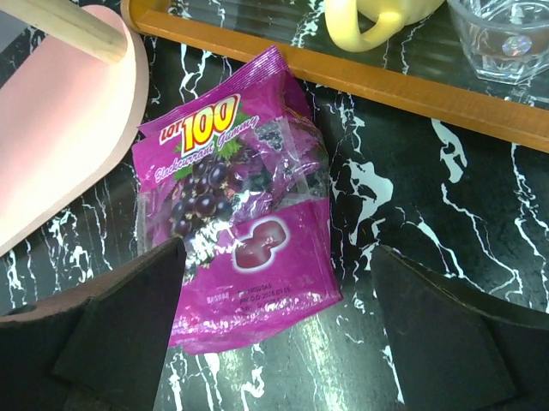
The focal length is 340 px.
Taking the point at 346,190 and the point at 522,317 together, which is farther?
the point at 346,190

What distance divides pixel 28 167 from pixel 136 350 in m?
0.360

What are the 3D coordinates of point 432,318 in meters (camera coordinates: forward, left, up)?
(0.090, -0.042, -0.029)

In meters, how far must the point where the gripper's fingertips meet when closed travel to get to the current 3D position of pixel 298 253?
0.033

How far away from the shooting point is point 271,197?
0.615 ft

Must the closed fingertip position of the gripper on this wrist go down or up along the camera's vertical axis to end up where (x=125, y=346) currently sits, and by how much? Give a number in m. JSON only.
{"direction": "down", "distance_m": 0.019}

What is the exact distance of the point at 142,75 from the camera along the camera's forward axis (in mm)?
304

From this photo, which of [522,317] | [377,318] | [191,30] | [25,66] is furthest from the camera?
[25,66]

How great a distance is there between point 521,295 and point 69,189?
38.4 cm

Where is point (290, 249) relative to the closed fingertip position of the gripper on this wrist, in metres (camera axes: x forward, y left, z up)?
(0.032, -0.008, -0.002)

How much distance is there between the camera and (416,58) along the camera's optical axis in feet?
0.706

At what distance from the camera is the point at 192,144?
0.723ft

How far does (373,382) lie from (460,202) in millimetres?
128

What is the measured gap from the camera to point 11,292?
415 mm

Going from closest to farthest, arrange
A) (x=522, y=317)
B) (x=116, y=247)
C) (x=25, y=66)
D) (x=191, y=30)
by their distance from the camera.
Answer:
1. (x=522, y=317)
2. (x=191, y=30)
3. (x=116, y=247)
4. (x=25, y=66)

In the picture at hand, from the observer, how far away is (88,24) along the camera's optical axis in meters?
0.272

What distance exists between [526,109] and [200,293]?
205 millimetres

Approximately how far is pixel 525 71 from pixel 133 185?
0.317 m

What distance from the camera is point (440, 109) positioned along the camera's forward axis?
18.7cm

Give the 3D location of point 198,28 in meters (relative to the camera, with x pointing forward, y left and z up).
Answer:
(0.273, 0.065, 0.148)

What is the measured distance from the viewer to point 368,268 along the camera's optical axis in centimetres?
22.4

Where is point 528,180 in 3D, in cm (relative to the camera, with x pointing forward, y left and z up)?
(18.7, -14.1, 1.6)

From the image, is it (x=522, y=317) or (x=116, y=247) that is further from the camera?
(x=116, y=247)

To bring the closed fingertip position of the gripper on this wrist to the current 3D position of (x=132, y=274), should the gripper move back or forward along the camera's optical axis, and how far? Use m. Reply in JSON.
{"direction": "back", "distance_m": 0.045}

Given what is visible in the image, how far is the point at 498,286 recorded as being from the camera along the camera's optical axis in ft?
0.625

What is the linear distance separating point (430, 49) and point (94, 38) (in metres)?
0.264
